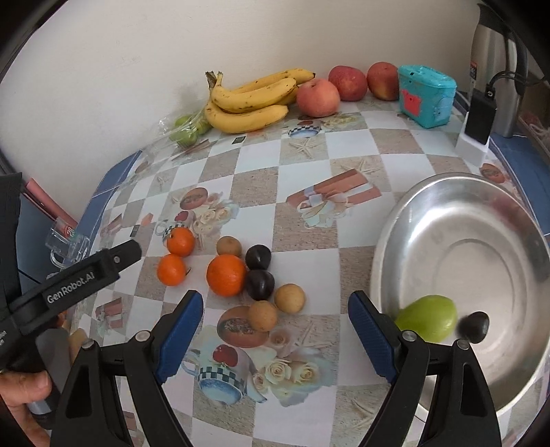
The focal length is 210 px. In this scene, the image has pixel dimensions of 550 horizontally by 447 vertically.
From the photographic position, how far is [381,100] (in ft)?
0.991

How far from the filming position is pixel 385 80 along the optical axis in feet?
0.849

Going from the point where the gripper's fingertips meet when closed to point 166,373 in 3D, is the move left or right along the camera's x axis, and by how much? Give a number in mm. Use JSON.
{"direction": "left", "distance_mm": 42}

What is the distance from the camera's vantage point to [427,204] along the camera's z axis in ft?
0.538

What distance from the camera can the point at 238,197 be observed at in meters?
0.270

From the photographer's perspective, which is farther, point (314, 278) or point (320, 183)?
point (320, 183)

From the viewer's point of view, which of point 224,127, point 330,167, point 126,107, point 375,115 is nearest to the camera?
point 330,167

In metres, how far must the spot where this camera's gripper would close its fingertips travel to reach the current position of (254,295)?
0.054

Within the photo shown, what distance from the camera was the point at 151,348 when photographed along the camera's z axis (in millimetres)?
64

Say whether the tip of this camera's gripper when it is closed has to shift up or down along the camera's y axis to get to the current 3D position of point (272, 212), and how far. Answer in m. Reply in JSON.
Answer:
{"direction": "up", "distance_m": 0.064}

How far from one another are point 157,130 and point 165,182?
0.729ft

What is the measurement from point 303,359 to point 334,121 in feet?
1.080

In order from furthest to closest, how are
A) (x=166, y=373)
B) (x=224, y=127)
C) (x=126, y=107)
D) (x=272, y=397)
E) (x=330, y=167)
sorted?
(x=126, y=107), (x=224, y=127), (x=330, y=167), (x=272, y=397), (x=166, y=373)

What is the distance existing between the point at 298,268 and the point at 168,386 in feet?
0.644

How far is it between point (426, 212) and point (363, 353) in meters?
0.144

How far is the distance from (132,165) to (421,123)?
0.705 m

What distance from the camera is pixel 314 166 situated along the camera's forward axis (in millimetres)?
254

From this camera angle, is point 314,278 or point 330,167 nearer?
point 314,278

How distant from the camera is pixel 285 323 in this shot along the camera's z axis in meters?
0.175

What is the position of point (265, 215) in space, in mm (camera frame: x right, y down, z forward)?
(-10, -25, 241)

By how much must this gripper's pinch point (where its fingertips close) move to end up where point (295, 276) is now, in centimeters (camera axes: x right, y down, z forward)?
(1.9, 0.1, 6.5)

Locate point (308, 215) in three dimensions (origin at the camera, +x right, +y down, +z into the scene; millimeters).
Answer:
(37, -22, 222)

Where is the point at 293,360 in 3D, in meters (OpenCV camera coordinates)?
(0.016, 0.104, 0.156)

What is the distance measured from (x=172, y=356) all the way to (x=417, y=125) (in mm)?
391

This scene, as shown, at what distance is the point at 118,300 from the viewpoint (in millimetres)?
254

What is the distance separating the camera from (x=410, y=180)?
0.661 ft

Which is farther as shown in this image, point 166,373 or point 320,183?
point 320,183
